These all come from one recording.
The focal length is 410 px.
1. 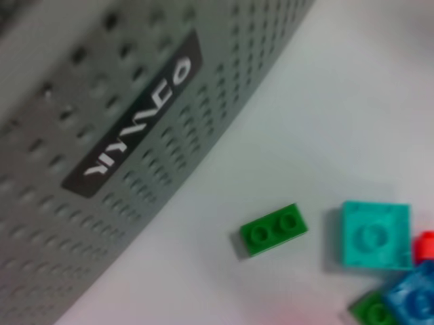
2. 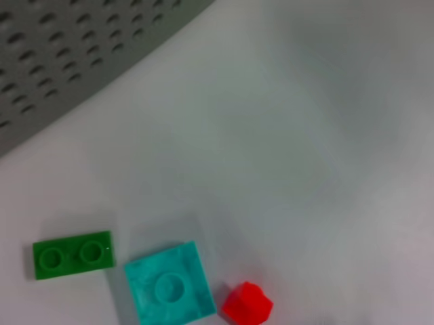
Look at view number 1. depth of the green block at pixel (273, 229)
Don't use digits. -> eight inches
